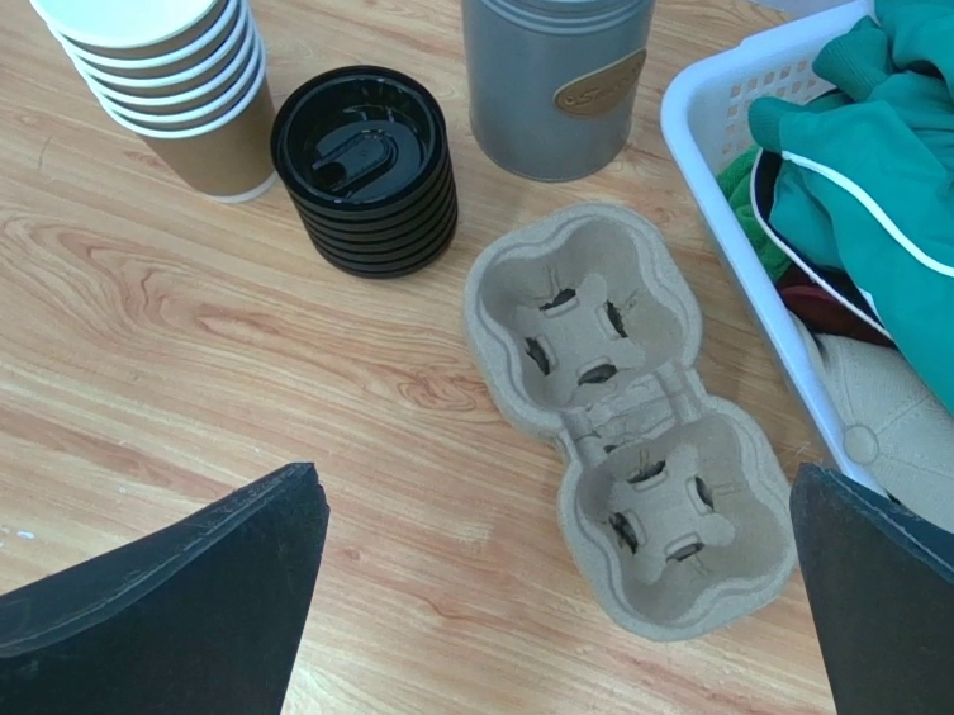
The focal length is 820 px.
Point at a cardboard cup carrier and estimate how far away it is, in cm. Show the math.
Position in the image: (627, 412)
Edge pixels: (533, 224), (732, 622)
Size in the image = √((732 − 533)² + (622 − 224)²) = 445 px
True size ≈ 21.2 cm
Depth = focal length × true size ÷ size in the image = 820 × 21.2 ÷ 445 = 39.1 cm
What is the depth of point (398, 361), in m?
0.48
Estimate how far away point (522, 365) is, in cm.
39.8
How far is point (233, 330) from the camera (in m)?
0.48
